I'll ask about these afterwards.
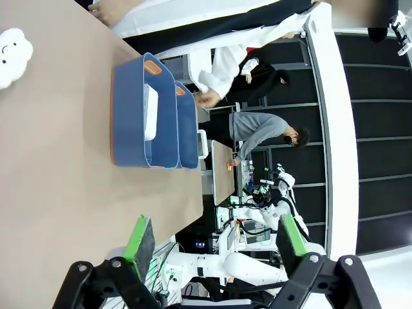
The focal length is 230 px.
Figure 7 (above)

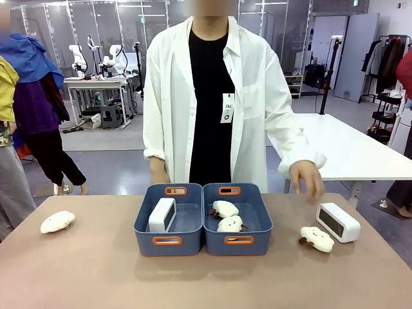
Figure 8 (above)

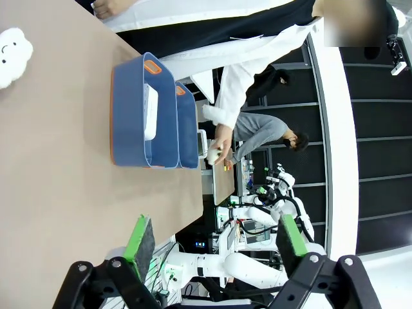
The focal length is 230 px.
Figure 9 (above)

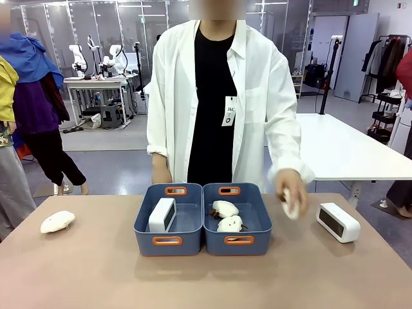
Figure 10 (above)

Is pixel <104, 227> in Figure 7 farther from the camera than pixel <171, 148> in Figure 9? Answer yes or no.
no

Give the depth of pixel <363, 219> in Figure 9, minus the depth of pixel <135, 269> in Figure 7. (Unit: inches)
134.7 inches

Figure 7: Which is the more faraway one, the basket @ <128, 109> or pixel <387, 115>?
pixel <387, 115>

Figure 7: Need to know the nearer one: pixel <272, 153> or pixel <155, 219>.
pixel <155, 219>

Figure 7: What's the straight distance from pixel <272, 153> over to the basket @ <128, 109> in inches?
158.4 inches

